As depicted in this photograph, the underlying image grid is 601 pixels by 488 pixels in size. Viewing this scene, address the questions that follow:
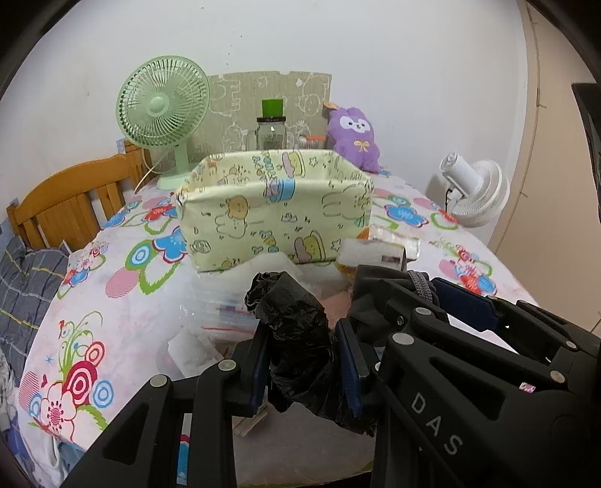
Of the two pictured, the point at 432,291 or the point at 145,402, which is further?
the point at 432,291

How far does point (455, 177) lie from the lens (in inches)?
24.21

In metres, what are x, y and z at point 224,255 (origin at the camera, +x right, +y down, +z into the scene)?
(-0.080, -0.007, 0.228)

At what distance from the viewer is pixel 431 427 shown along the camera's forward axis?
0.119 feet

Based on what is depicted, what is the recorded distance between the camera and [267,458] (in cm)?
10.7

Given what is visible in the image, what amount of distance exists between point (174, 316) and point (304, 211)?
16.2cm

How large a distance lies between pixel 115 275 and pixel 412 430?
0.34 meters

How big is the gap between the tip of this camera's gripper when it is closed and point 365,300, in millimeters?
40

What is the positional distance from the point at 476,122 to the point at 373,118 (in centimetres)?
53.1

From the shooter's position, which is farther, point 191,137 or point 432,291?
point 191,137

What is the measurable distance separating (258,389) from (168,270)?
0.757ft

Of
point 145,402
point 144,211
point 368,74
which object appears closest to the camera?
point 145,402

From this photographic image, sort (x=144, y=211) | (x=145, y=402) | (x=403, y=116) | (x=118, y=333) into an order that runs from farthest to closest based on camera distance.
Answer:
1. (x=403, y=116)
2. (x=144, y=211)
3. (x=118, y=333)
4. (x=145, y=402)

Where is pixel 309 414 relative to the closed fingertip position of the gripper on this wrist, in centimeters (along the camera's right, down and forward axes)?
(0.5, 7.0, 0.3)

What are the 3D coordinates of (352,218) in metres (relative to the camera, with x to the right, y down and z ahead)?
(0.050, -0.045, 0.230)

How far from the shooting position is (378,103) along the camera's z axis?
580mm

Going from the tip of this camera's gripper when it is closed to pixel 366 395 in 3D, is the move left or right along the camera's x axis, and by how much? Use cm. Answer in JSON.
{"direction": "right", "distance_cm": 1.9}

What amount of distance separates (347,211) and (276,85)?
546 millimetres

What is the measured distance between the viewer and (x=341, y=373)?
0.09 meters

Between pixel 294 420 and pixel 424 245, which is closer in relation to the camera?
pixel 294 420

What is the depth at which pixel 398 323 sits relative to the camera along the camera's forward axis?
0.356ft

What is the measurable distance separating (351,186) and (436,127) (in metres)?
0.77

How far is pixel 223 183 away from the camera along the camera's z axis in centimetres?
31.9

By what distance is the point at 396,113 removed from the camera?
606 mm

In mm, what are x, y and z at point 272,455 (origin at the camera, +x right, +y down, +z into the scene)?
(-19, 124, 109)

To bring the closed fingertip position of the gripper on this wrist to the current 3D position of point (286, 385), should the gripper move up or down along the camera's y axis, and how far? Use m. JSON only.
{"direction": "down", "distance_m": 0.023}

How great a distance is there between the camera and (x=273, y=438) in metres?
0.12
